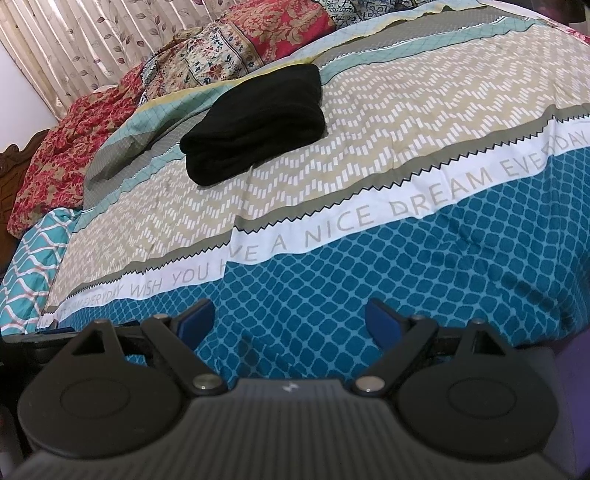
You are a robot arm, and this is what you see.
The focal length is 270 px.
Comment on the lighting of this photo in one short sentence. The scene is evenly lit, with no harsh shadows across the bed.
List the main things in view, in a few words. bed, patterned bedding, folded black cloth, curtain, gripper
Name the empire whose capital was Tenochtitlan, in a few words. the Aztec Empire
How much extra distance from the camera does the leaf-print curtain at (92, 41) have compared with the spot at pixel (292, 319)? Roughly is fine. 65 cm
How far away from the viewer does the bedspread at (369, 288) sit? Roughly is fine. 18 cm
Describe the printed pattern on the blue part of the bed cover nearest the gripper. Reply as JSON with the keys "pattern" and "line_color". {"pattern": "net-like grid of rounded cells", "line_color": "light blue"}
From where the camera stands, is the spot at pixel (391, 22) or the spot at pixel (460, 235) closer? the spot at pixel (460, 235)
